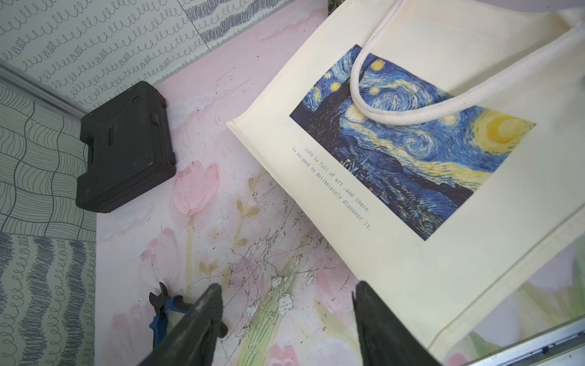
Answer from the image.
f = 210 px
How far does the bag at (443, 203) sit to either side of the jaws? [cm]
13.5 cm to the right

how far forward along the approach axis is the bag at (443, 203) relative to the finger tips
[cm]
8.7 cm

